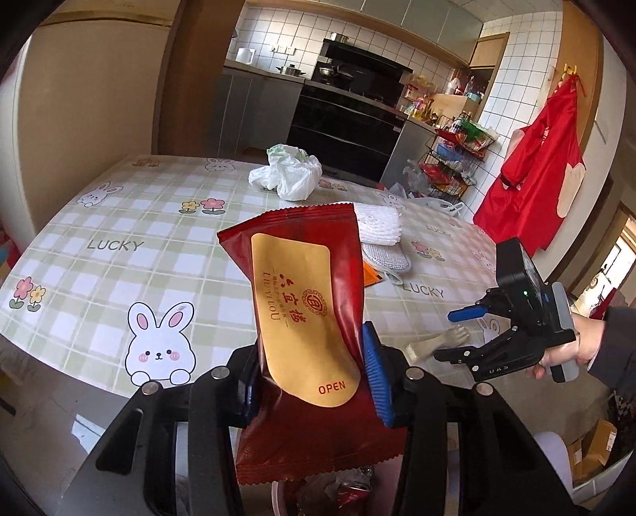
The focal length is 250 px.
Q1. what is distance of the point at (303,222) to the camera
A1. 12.4 cm

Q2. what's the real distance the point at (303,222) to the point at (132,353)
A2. 19.6 cm

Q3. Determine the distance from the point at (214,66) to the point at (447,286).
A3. 102.3 cm

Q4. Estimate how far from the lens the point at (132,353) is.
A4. 16.5 cm

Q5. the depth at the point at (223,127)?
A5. 120.9 cm

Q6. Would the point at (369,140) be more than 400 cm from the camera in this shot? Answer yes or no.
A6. No

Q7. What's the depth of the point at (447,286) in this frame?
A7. 39.9 cm

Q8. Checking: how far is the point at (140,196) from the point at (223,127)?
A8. 113.4 cm

